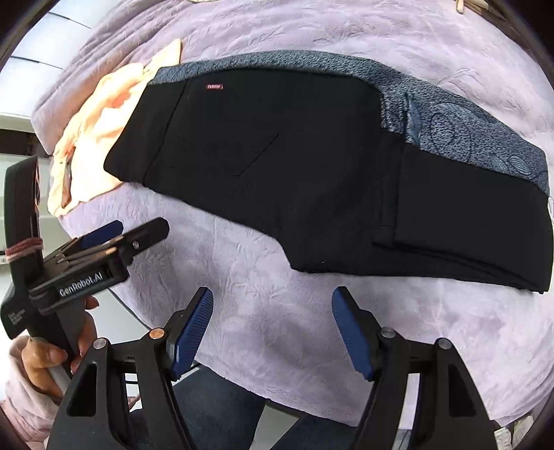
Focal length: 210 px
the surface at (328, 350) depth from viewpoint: 173 millimetres
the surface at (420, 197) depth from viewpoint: 136 millimetres
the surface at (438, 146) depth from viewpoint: 131 millimetres
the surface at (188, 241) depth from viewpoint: 216 millimetres
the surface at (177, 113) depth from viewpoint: 204 millimetres
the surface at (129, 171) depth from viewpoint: 230 millimetres
